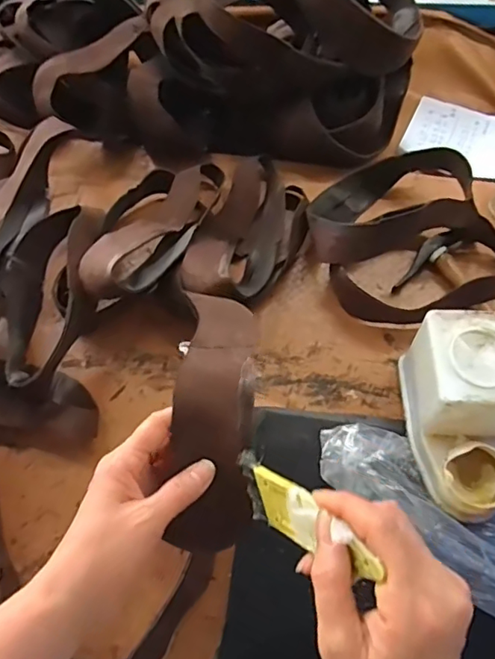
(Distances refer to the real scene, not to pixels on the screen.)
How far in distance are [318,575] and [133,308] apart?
20.03 inches

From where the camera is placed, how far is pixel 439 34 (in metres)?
0.842

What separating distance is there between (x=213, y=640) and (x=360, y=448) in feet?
0.843

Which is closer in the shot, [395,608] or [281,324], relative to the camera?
[395,608]

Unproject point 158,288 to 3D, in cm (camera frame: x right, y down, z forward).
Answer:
(-11.9, -5.5, 72.4)

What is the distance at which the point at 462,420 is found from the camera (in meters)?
0.556

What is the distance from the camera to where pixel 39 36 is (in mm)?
768

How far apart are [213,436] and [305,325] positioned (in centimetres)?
36.6

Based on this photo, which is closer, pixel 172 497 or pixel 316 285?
pixel 172 497

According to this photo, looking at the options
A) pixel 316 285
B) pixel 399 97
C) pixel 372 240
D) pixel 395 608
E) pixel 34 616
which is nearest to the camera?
pixel 395 608

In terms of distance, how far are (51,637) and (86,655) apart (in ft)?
1.025

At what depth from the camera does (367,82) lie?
764 millimetres

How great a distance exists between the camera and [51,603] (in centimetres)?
31.2

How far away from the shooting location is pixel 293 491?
1.054 ft

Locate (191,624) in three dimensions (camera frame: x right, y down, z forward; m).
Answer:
(-0.060, 0.316, 0.582)

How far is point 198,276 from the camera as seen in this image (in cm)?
65.5

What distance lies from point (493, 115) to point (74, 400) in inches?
30.15

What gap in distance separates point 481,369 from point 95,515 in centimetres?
40.8

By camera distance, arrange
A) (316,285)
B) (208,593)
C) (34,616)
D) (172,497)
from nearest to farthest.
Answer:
(34,616) → (172,497) → (208,593) → (316,285)

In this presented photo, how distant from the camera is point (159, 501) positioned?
0.346 metres

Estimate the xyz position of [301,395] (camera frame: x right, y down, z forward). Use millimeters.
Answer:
(68, 83, 683)

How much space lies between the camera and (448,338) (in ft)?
1.879
